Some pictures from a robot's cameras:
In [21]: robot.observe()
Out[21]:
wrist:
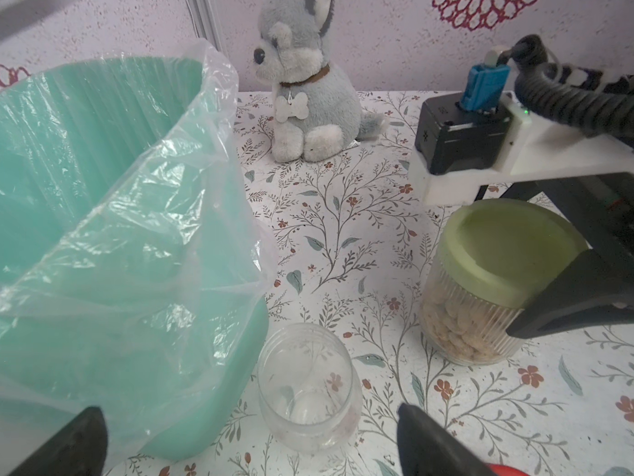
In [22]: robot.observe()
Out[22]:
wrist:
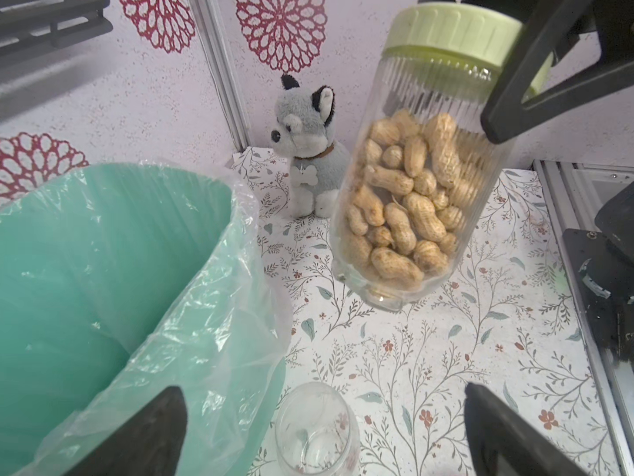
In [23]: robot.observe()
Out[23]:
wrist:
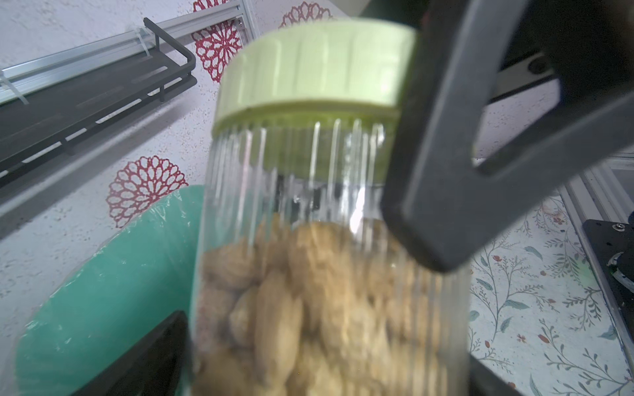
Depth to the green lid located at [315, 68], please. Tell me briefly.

The camera is 5 centimetres from the green lid located at [315, 68].

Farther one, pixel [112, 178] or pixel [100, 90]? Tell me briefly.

That would be pixel [112, 178].

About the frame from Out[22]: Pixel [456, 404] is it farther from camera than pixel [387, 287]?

yep

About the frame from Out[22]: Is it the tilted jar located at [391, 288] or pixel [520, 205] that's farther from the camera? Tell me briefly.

The farther one is pixel [520, 205].

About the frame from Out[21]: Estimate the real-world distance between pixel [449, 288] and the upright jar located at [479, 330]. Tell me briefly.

Somewhere around 4 centimetres.

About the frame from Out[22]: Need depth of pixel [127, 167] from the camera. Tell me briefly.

Depth: 28 centimetres.

